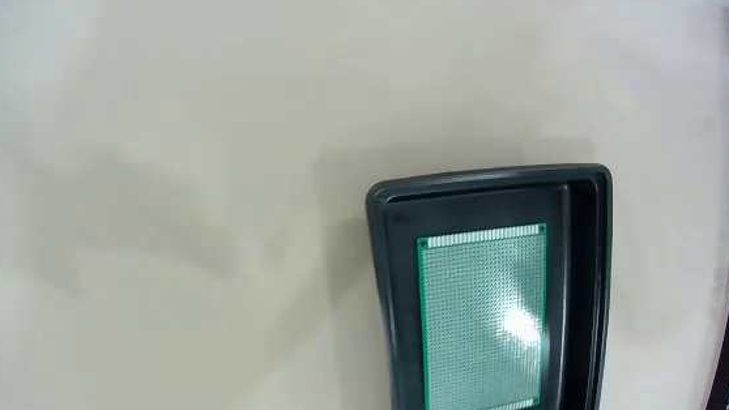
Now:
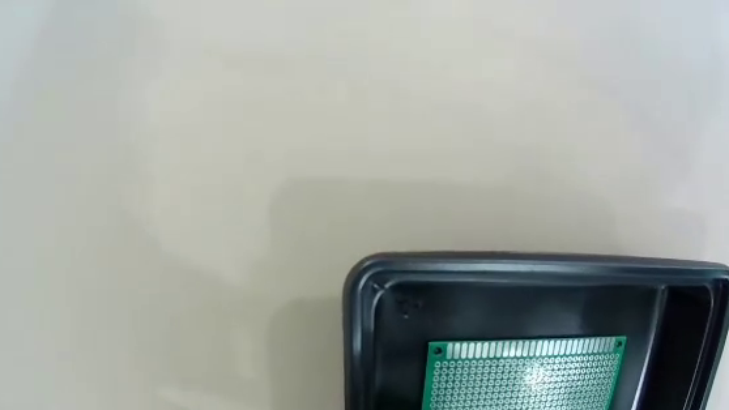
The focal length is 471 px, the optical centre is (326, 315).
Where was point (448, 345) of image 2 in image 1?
[429, 238]
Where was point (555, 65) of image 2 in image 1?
[469, 63]
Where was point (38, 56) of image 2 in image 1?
[151, 89]
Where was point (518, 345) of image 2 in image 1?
[473, 234]
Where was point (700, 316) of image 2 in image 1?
[592, 201]
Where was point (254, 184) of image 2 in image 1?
[302, 156]
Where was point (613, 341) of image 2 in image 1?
[537, 226]
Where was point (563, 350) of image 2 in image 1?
[504, 235]
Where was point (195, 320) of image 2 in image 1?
[274, 242]
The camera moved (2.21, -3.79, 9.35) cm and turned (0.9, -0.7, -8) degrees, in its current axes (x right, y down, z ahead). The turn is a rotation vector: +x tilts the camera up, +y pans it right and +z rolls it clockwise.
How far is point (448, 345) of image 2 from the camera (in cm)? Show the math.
Same point in image 1: (429, 238)
Lens distortion: small
Without the rotation = (429, 238) rotated by (-0.9, 0.7, 8) degrees = (444, 261)
Parallax in y = 261 − 345 = -84 px
Pixels from centre = 261 − 315 = -54 px
Depth = (focal length × move down − pixels from centre × move ahead) / parallax = (471 × (-3.79) − (-54) × 9.35) / (-84) = (-1785.09 − (-504.9)) / (-84) = -1280.19 / (-84) = 15.2 cm
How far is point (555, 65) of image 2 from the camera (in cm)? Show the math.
Same point in image 1: (469, 63)
Lens distortion: too large to triangulate
Depth by eye ≈ 12.1 cm
